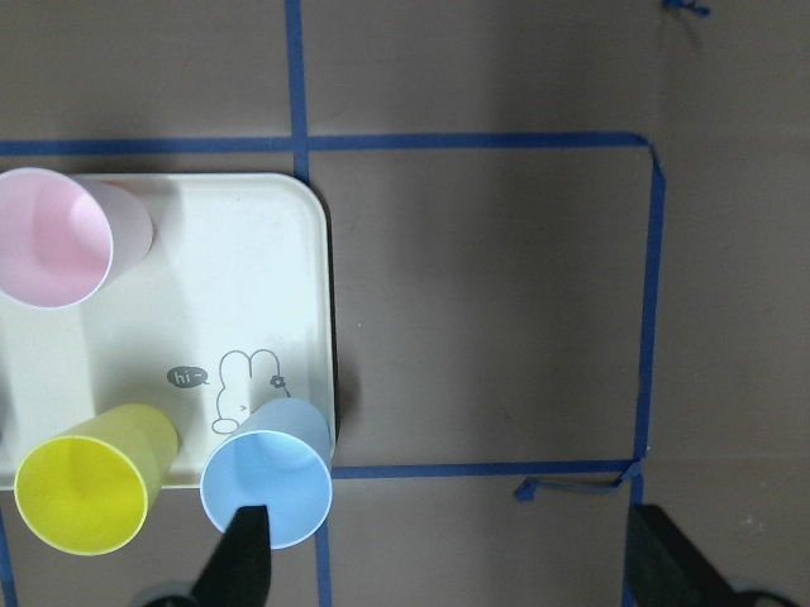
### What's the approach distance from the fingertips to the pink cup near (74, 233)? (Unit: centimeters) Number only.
22.8

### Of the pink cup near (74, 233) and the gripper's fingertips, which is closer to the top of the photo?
the pink cup near (74, 233)

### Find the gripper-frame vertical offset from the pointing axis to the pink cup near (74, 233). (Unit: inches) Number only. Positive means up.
3.1

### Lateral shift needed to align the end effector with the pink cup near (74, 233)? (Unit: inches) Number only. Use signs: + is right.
-9.1

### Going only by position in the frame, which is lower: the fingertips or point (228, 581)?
point (228, 581)

